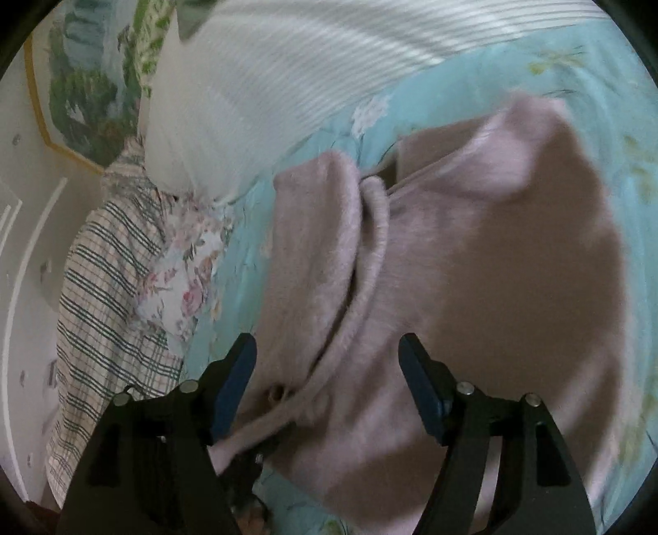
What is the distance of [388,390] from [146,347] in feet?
2.244

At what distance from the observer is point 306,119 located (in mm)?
327

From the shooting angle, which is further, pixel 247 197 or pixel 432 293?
pixel 247 197

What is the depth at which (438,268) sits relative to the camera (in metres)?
0.151

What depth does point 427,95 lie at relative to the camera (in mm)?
196

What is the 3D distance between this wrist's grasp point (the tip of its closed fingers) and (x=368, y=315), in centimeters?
6.1

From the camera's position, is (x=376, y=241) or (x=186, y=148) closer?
(x=376, y=241)

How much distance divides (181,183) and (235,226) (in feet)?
0.723

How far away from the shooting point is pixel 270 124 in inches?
13.68

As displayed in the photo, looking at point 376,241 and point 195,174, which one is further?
point 195,174

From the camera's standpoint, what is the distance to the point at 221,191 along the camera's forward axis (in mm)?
553

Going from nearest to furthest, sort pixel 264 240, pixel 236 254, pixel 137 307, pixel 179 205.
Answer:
pixel 264 240
pixel 236 254
pixel 137 307
pixel 179 205

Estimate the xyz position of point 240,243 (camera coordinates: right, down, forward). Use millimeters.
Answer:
(-168, -53, 473)

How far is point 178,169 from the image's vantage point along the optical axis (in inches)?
19.76

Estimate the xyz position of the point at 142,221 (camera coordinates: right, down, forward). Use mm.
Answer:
(-550, -147, 596)

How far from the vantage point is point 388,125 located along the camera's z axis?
229mm

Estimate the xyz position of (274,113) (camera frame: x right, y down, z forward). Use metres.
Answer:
(-0.080, -0.239, 0.326)

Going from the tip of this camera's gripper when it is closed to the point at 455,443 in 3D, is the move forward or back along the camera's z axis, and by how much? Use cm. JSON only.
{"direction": "back", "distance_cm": 8.0}

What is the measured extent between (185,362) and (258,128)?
56.7 centimetres

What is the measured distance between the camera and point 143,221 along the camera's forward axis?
60.1cm

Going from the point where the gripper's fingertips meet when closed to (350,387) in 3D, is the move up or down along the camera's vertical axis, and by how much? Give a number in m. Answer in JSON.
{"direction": "down", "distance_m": 0.048}

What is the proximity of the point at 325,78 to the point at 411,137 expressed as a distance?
0.170 meters

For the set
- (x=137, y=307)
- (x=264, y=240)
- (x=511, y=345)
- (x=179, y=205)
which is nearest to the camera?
(x=511, y=345)

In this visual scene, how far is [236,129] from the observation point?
14.40 inches

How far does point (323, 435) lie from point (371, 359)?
0.072 metres

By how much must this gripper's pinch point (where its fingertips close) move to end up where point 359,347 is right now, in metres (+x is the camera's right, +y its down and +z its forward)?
(0.023, 0.020, 0.049)

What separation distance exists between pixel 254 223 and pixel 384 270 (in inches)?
12.61
